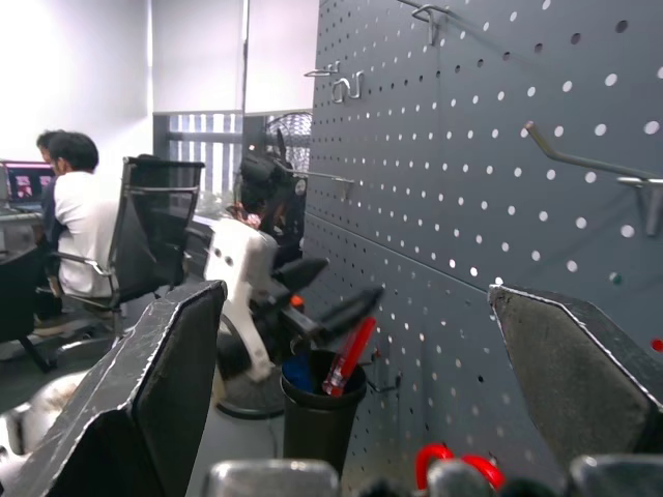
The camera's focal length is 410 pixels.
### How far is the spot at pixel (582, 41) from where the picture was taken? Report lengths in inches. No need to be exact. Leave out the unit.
9

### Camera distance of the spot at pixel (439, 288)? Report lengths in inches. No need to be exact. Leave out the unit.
14

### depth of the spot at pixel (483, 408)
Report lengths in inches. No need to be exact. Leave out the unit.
12

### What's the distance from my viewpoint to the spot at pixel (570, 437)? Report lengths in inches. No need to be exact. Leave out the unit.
3

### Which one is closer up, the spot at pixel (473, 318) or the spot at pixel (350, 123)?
spot at pixel (473, 318)

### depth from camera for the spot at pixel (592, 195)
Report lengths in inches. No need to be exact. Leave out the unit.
9

